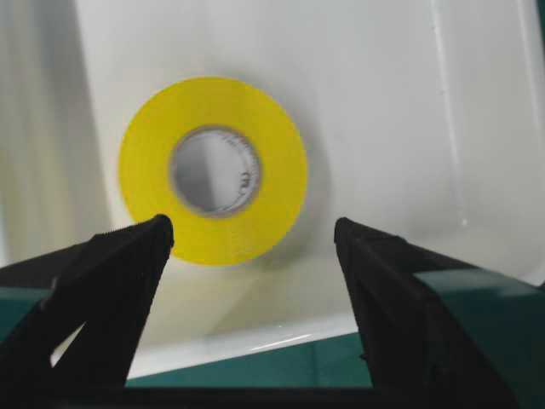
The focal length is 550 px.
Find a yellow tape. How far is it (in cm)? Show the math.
Pixel: (213, 170)
Edges: (143, 106), (285, 232)
Size in the image = √((285 - 143)² + (232 - 106)²) = 190 px
Physical size ≈ 7.4 cm
Depth = focal length × physical size / size in the image = 550 × 7.4 / 190 = 21.4 cm
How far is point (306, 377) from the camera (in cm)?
24.5
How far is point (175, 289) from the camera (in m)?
0.23
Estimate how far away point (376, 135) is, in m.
0.25
